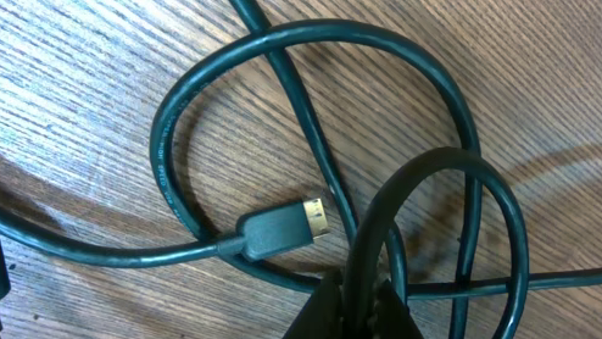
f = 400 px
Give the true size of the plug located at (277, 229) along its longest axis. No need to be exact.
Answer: roughly 3 cm
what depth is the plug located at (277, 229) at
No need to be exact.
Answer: roughly 12 cm
